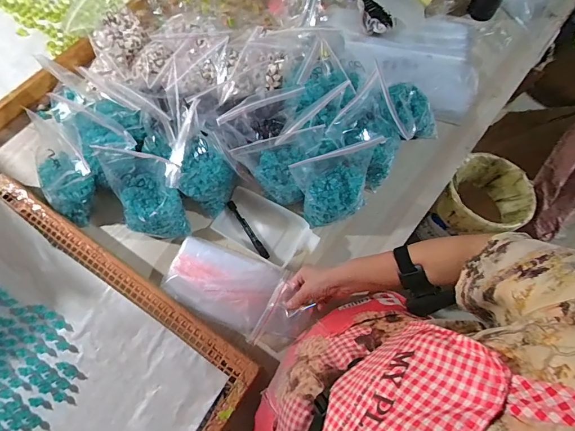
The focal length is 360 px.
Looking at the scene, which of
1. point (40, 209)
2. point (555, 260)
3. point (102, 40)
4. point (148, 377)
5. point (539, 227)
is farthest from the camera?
point (539, 227)

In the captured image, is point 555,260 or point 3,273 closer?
point 555,260

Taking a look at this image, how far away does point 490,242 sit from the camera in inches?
16.24

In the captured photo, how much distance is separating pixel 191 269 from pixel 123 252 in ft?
0.49

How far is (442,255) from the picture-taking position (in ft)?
1.49

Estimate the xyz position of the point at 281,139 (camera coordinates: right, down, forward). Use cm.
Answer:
(-1.0, -12.6, 58.7)

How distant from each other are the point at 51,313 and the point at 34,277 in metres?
0.07

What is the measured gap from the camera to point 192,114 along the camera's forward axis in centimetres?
60.5

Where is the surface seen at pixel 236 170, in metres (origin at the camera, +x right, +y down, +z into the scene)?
(-0.097, -0.084, 0.669)

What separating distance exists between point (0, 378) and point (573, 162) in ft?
4.24

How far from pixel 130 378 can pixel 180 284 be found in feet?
0.54

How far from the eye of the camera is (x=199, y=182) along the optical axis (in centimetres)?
63.8

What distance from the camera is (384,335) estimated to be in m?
0.45

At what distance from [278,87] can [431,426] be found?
612mm

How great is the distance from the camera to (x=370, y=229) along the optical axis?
0.69 m

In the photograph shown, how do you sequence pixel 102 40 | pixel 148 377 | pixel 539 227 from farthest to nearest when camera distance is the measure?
pixel 539 227 > pixel 102 40 > pixel 148 377

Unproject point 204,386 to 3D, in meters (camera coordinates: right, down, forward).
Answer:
(-0.131, 0.269, 0.558)

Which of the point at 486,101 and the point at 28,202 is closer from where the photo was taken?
the point at 28,202

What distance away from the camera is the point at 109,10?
0.74m

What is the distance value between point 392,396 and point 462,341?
69 mm

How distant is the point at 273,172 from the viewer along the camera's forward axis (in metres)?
0.64

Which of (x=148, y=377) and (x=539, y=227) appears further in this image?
(x=539, y=227)

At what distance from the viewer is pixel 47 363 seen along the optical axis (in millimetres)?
574
